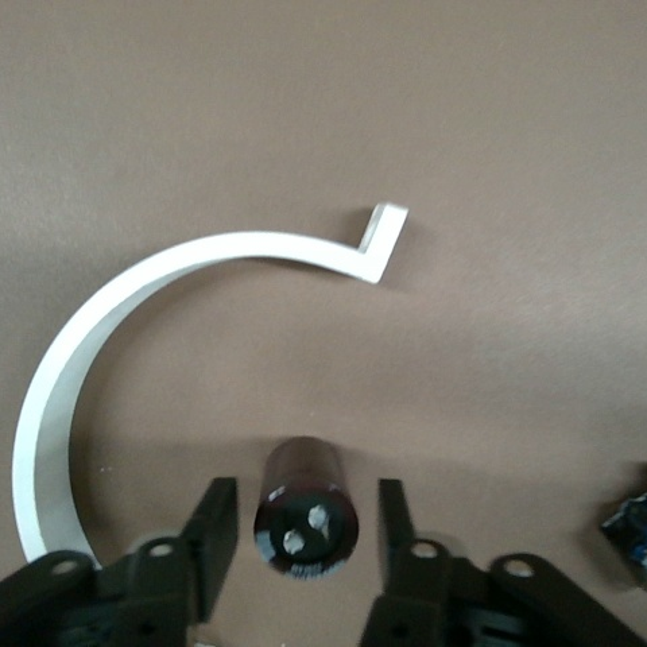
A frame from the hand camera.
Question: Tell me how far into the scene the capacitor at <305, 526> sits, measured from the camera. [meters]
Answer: 0.142 m

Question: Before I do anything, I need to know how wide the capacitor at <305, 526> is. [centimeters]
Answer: 2.6 cm

